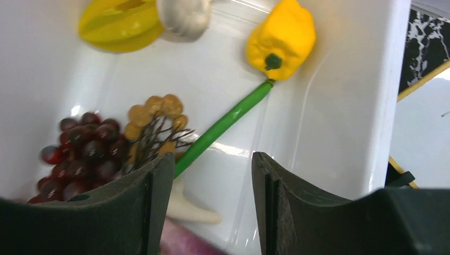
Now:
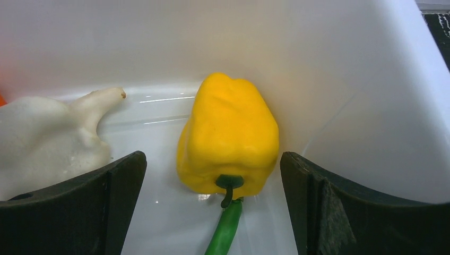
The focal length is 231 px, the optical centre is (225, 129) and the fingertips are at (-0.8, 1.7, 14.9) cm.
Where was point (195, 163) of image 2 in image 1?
[263, 35]
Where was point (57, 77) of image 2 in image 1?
out of view
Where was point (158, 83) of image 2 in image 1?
out of view
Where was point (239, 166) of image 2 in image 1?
[284, 49]
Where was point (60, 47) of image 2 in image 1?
out of view
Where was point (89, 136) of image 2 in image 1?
[207, 4]
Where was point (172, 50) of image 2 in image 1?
out of view
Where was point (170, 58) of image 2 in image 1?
out of view
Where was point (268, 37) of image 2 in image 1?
out of view
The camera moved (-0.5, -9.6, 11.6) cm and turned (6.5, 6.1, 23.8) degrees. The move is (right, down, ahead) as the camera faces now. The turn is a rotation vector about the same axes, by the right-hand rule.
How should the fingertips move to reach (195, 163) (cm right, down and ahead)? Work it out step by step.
Same point in image 1: (263, 35)
Lens distortion: small
With the camera's turn undone = (263, 35) rotated by (-6.5, -6.1, -23.8) degrees = (204, 62)
Parallax in y = 62 - 163 = -101 px
Pixels from centre = 62 - 129 = -67 px
Depth = (focal length * move down - pixels from centre * move ahead) / parallax = (231 * (-9.6) - (-67) * 11.6) / (-101) = (-2217.6 - (-777.2)) / (-101) = -1440.4 / (-101) = 14.3 cm
Right of the camera = (x - centre x) * depth / focal length = (195 - 225) * 14.3 / 231 = -1.9 cm
Down from the camera = (y - centre y) * depth / focal length = (163 - 129) * 14.3 / 231 = 2.1 cm
Offset = (right, down, depth) - fingertips = (-1.9, 2.1, 14.3) - (-0.8, 1.7, 14.9) = (-1.1, 0.4, -0.6) cm
If I closed now, would that point be between the fingertips? yes
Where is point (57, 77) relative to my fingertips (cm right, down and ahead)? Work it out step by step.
Same point in image 1: out of view, so can't triangulate
Depth by eye ~ 17.1 cm
Right of the camera ~ -12.6 cm
Down from the camera ~ -3.9 cm
Offset = (right, down, depth) - fingertips = (-12.6, -3.9, 17.1) - (-0.8, 1.7, 14.9) = (-11.8, -5.6, 2.2) cm
If I closed now, would that point be between the fingertips? no
